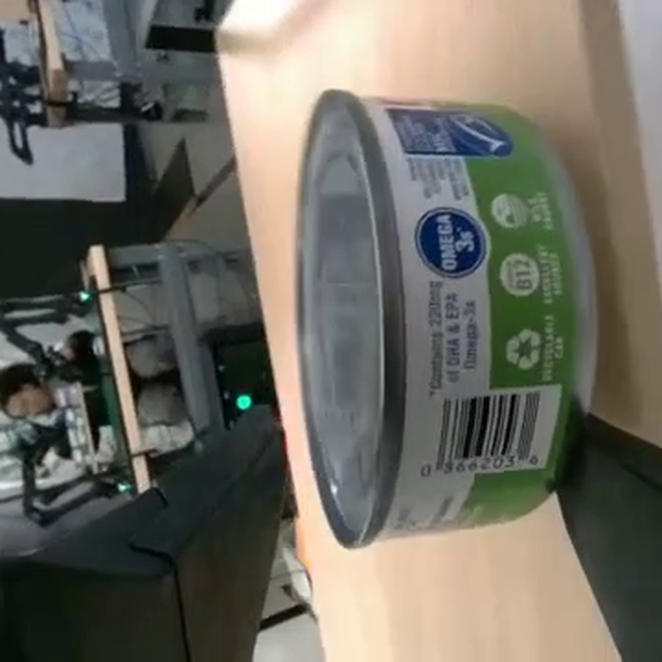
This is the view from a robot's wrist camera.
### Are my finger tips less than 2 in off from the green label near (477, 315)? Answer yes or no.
yes

